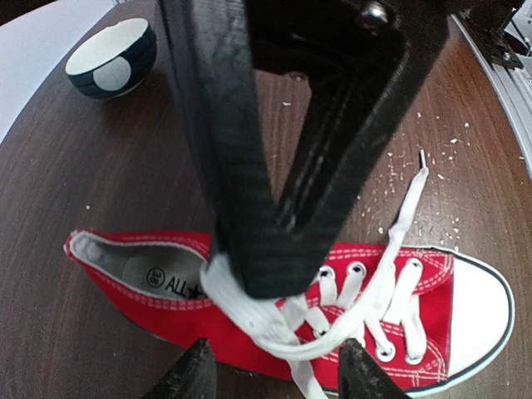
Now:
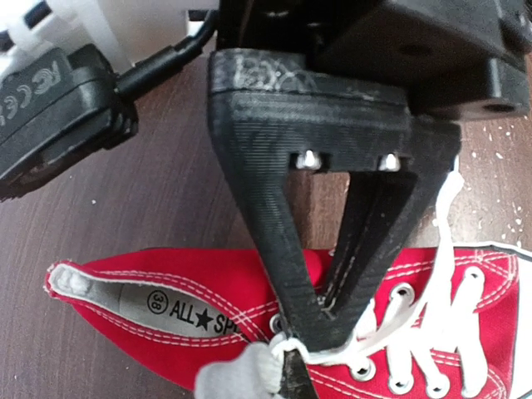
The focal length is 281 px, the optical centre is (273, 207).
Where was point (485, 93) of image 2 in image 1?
moved
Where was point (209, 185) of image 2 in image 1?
[193, 197]
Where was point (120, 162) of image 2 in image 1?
[113, 174]
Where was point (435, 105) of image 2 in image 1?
moved
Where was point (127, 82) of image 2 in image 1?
moved
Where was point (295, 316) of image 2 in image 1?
moved
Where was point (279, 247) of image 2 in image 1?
moved
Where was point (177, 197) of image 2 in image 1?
[165, 206]
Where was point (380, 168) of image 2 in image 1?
moved
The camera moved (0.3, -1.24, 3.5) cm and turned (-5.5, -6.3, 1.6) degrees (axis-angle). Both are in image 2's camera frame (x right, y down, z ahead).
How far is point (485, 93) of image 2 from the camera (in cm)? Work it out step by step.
Same point in image 1: it moved, so can't triangulate
Depth ≈ 3.9 cm
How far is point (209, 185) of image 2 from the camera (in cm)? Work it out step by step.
Same point in image 1: (193, 197)
Lens distortion: small
With the camera's turn undone = (193, 197) rotated by (5.5, 6.3, -1.6) degrees = (224, 172)
Parallax in x = 224 - 209 = 15 px
Pixels from centre = 224 - 273 = -49 px
Depth = (focal length × move right - pixels from centre × move ahead) / parallax = (281 × 0.3 - (-49) × 3.5) / 15 = (84.3 - (-171.5)) / 15 = 255.8 / 15 = 17.1 cm
